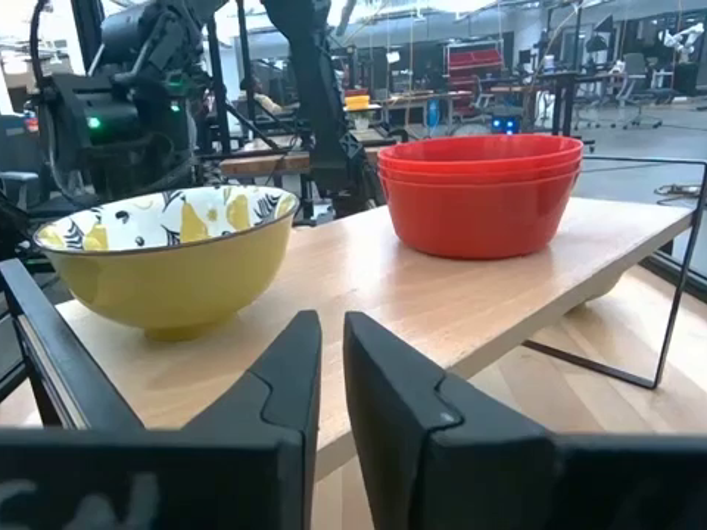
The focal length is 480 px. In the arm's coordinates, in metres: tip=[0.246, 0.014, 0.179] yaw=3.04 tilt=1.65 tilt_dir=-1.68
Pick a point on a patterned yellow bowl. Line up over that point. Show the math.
Patterned yellow bowl: pixel (165, 258)
Spot straight below the gripper: (344, 515)
Offset right in the picture ≈ -0.053 m
Offset up in the picture ≈ 0.065 m
Picture right, in the arm's axes = (cos(yaw), sin(yaw)) = (cos(3.04), sin(3.04)) = (-0.995, 0.101)
Picture up, in the arm's axes = (-sin(yaw), cos(yaw)) = (-0.101, -0.995)
Move = offset right · picture right + offset up · picture up = -0.053 · (-0.995, 0.101) + 0.065 · (-0.101, -0.995) = (0.046, -0.070) m
Target = tip + move = (0.246, 0.014) + (0.046, -0.070) = (0.292, -0.056) m
Length of the move = √(0.046² + (-0.070)²) = 0.084 m
Lined up before the move (within 0.02 m)? 0.084 ≥ 0.02, so no
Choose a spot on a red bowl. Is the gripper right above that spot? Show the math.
Red bowl: pixel (467, 221)
Spot straight below the gripper: (344, 515)
Offset right in the picture ≈ 0.090 m
Offset up in the picture ≈ 0.163 m
Picture right, in the arm's axes = (cos(yaw), sin(yaw)) = (cos(3.04), sin(3.04)) = (-0.995, 0.101)
Picture up, in the arm's axes = (-sin(yaw), cos(yaw)) = (-0.101, -0.995)
Move = offset right · picture right + offset up · picture up = 0.090 · (-0.995, 0.101) + 0.163 · (-0.101, -0.995) = (-0.106, -0.153) m
Target = tip + move = (0.246, 0.014) + (-0.106, -0.153) = (0.140, -0.139) m
Length of the move = √((-0.106)² + (-0.153)²) = 0.186 m
Lined up (within 0.02 m)? 0.186 ≥ 0.02, so no
